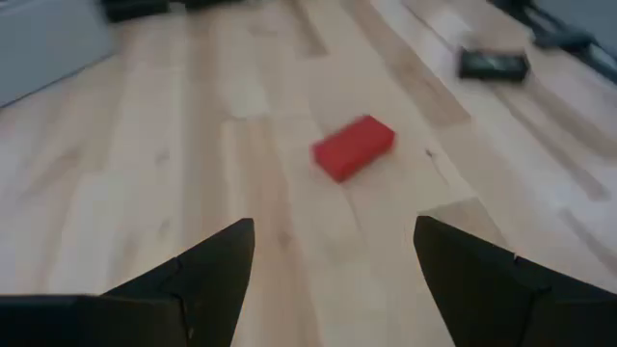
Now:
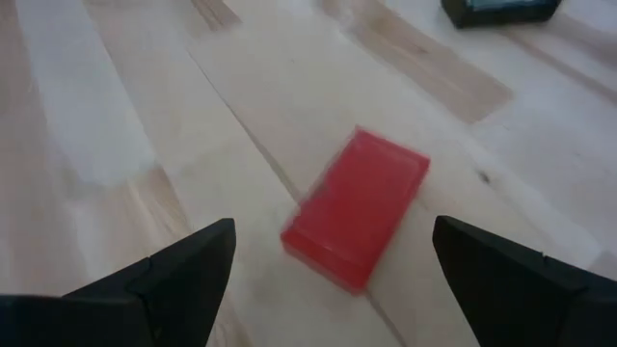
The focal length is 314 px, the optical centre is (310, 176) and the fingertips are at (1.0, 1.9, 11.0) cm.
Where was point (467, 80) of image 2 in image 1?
[447, 106]
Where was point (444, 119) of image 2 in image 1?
[422, 122]
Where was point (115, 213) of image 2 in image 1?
[245, 132]
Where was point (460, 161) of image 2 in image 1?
[419, 143]
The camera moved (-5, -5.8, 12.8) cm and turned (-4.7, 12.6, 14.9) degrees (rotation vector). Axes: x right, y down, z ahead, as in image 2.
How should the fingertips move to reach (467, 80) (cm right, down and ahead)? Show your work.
Same point in image 1: (447, 106)
Lens distortion: small
Corrected for the turn = (447, 106) rotated by (4.7, -12.6, -14.9) degrees = (349, 60)
Parallax in x = 349 - 467 = -118 px
Pixels from centre = 349 - 310 = 39 px
Depth = (focal length * move right - pixels from centre * move ahead) / parallax = (314 * (-5) - 39 * 12.8) / (-118) = (-1570 - 499.2) / (-118) = -2069.2 / (-118) = 17.5 cm
Right of the camera = (x - centre x) * depth / focal length = (467 - 310) * 17.5 / 314 = 8.8 cm
Down from the camera = (y - centre y) * depth / focal length = (80 - 176) * 17.5 / 314 = -5.4 cm
Offset = (right, down, depth) - fingertips = (8.8, -5.4, 17.5) - (1.0, 1.9, 11.0) = (7.8, -7.3, 6.5) cm
Would closing now pinch that exact spot? no
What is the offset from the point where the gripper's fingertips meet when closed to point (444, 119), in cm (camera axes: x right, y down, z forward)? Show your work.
Same point in image 1: (422, 122)
Lens distortion: small
Corrected for the turn = (422, 122) rotated by (4.7, -12.6, -14.9) degrees = (331, 81)
Parallax in x = 331 - 444 = -113 px
Pixels from centre = 331 - 310 = 21 px
Depth = (focal length * move right - pixels from centre * move ahead) / parallax = (314 * (-5) - 21 * 12.8) / (-113) = (-1570 - 268.8) / (-113) = -1838.8 / (-113) = 16.3 cm
Right of the camera = (x - centre x) * depth / focal length = (444 - 310) * 16.3 / 314 = 7.0 cm
Down from the camera = (y - centre y) * depth / focal length = (119 - 176) * 16.3 / 314 = -3.0 cm
Offset = (right, down, depth) - fingertips = (7.0, -3.0, 16.3) - (1.0, 1.9, 11.0) = (6.0, -4.9, 5.3) cm
Would closing now pinch that exact spot? no
